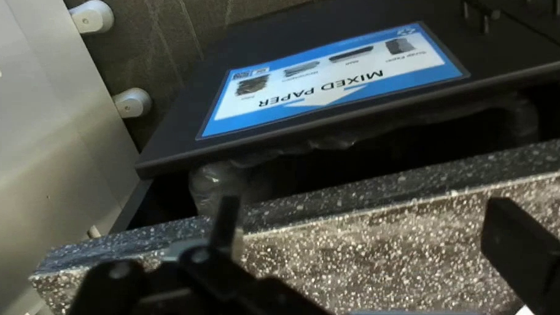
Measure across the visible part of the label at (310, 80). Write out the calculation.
True size ≈ 28.2 cm
Edge pixels: (215, 103), (442, 49)
Apparent size = sqrt((442 - 215)^2 + (103 - 49)^2) = 233 px
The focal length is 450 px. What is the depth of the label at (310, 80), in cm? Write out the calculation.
Depth = focal length * true size / apparent size = 450 * 28.2 / 233 = 54.5 cm
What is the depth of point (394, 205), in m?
0.28
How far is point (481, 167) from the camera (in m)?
0.29
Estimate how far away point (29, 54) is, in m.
0.87
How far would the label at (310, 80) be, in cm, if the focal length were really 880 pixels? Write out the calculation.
Depth = focal length * true size / apparent size = 880 * 28.2 / 233 = 106.5 cm
